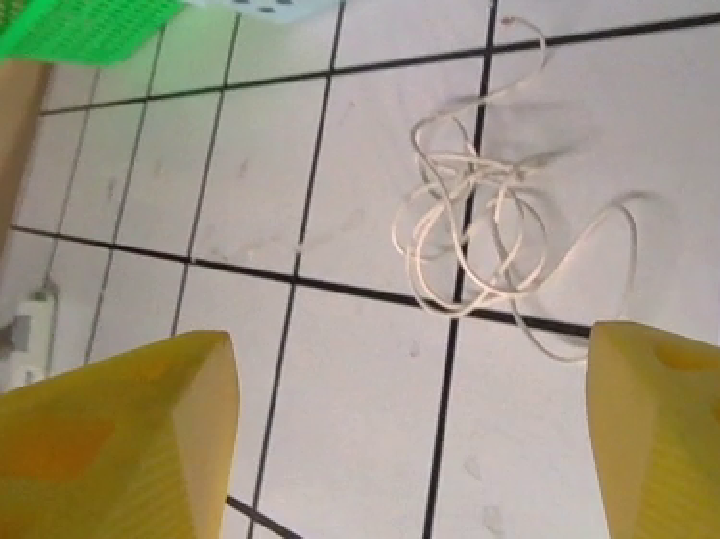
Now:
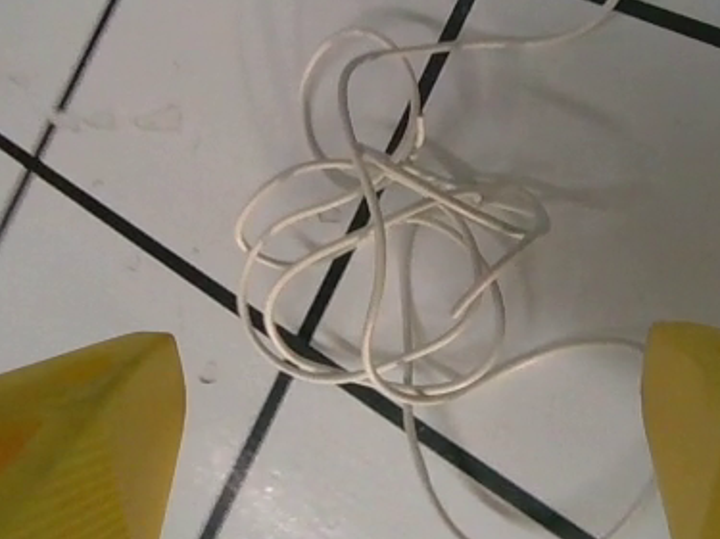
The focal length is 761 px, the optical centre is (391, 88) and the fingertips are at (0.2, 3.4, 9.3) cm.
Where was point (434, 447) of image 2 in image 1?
[538, 327]
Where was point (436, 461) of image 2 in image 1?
[542, 334]
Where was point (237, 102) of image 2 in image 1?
[387, 188]
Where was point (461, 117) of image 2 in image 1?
[499, 140]
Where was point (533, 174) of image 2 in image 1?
[540, 150]
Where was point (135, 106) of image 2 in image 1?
[339, 220]
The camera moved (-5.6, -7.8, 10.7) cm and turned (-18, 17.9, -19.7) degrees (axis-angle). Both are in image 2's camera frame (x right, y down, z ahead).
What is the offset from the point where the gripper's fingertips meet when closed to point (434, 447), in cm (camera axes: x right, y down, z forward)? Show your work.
Same point in image 1: (538, 327)
Lens distortion: small
With the camera's turn undone = (538, 327) rotated by (18, -17.9, 19.7) degrees = (254, 77)
Shift in y = 77 − 447 = -370 px
Pixels from centre = 77 − 88 = -11 px
Depth = (focal length × move down − pixels from centre × move ahead) ÷ shift = (761 × (-7.8) − (-11) × 10.7) ÷ (-370) = (-5935.8 − (-117.7)) ÷ (-370) = -5818.1 ÷ (-370) = 15.7 cm
Right of the camera = (x − centre x) × depth ÷ focal length = (434 − 391) × 15.7 ÷ 761 = 0.9 cm
Down from the camera = (y − centre y) × depth ÷ focal length = (447 − 88) × 15.7 ÷ 761 = 7.4 cm
Offset = (right, down, depth) − fingertips = (0.9, 7.4, 15.7) − (0.2, 3.4, 9.3) = (0.7, 4.0, 6.4) cm
Between the fingers? no
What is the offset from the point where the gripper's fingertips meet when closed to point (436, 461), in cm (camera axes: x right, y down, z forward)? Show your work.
Same point in image 1: (542, 334)
Lens distortion: small
With the camera's turn undone = (542, 334) rotated by (18, -17.9, 19.7) degrees = (256, 84)
Shift in y = 84 − 461 = -377 px
Pixels from centre = 84 − 88 = -4 px
Depth = (focal length × move down − pixels from centre × move ahead) ÷ shift = (761 × (-7.8) − (-4) × 10.7) ÷ (-377) = (-5935.8 − (-42.8)) ÷ (-377) = -5893 ÷ (-377) = 15.6 cm
Right of the camera = (x − centre x) × depth ÷ focal length = (436 − 391) × 15.6 ÷ 761 = 0.9 cm
Down from the camera = (y − centre y) × depth ÷ focal length = (461 − 88) × 15.6 ÷ 761 = 7.6 cm
Offset = (right, down, depth) − fingertips = (0.9, 7.6, 15.6) − (0.2, 3.4, 9.3) = (0.7, 4.2, 6.3) cm
Between the fingers? no
